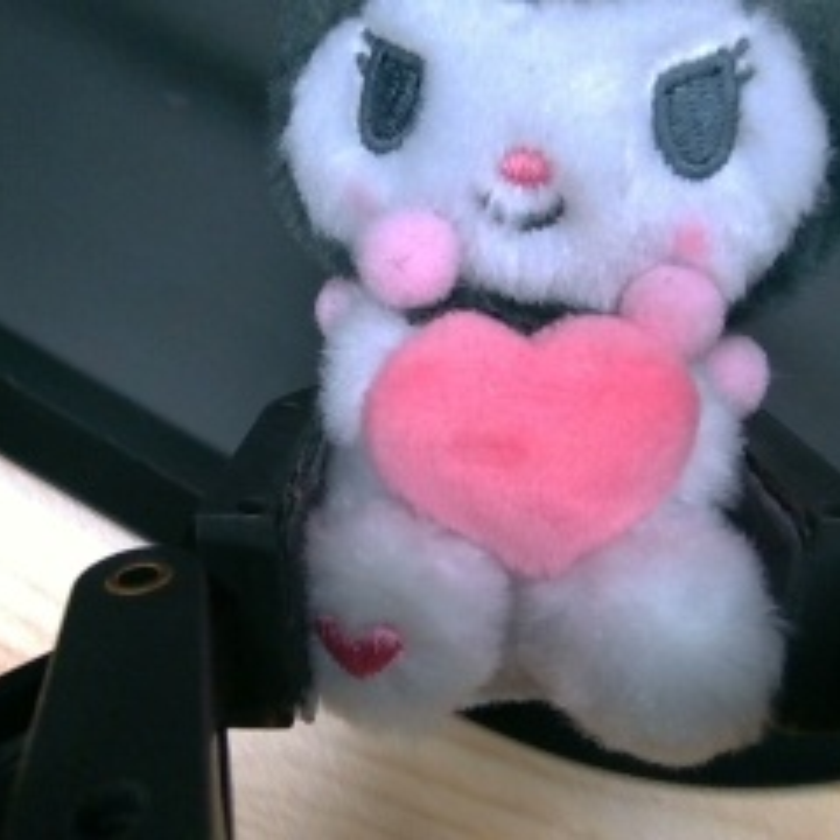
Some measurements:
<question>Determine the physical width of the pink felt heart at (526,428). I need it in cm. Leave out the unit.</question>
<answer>2.5</answer>
